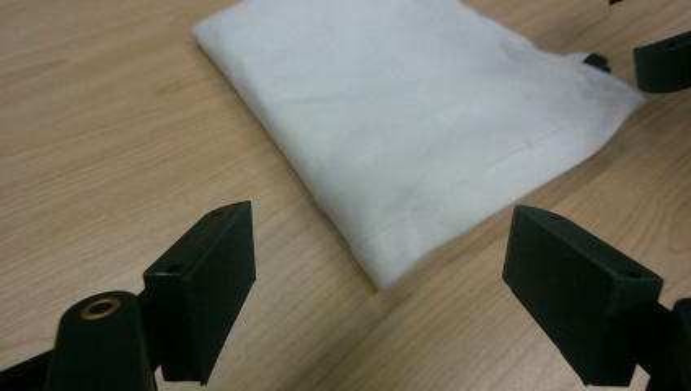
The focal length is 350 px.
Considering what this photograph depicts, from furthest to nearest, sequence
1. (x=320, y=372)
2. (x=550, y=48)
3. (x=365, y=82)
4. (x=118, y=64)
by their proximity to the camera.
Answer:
(x=550, y=48) > (x=118, y=64) > (x=365, y=82) > (x=320, y=372)

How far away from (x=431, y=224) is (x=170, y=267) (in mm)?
102

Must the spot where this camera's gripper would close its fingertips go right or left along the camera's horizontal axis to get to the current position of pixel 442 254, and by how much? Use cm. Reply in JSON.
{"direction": "right", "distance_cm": 3.3}

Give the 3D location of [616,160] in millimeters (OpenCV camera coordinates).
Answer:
(148, -19, 190)

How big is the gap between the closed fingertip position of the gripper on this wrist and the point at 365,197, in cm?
3.0

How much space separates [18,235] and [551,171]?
236 millimetres

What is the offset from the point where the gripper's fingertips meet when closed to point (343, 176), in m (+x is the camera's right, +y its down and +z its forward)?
(-0.011, -0.014, 0.034)

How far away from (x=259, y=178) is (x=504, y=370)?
0.13m

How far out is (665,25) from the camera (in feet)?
0.85

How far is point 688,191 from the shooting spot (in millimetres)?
182

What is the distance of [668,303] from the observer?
0.15 meters

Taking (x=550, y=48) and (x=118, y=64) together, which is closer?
(x=118, y=64)

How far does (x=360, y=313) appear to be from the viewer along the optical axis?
0.463ft

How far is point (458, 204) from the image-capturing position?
14.6 centimetres

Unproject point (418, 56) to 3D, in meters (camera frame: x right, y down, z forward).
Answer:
(0.041, -0.077, 0.195)

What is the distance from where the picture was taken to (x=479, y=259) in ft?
0.51

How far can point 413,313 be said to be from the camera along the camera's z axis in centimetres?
14.2

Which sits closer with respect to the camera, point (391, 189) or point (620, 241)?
point (391, 189)

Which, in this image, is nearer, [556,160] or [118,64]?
[556,160]

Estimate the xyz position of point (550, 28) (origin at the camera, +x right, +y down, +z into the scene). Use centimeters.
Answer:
(14.8, -11.9, 25.0)

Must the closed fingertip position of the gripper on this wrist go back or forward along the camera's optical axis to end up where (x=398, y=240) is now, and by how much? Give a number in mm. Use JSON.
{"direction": "forward", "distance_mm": 24}

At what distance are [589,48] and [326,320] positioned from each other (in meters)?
0.25

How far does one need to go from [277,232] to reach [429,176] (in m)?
0.07

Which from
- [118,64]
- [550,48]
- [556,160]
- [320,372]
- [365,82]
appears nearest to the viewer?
[320,372]

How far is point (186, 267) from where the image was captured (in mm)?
65

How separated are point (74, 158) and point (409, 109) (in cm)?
16.6

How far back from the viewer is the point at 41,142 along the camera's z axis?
0.17 m
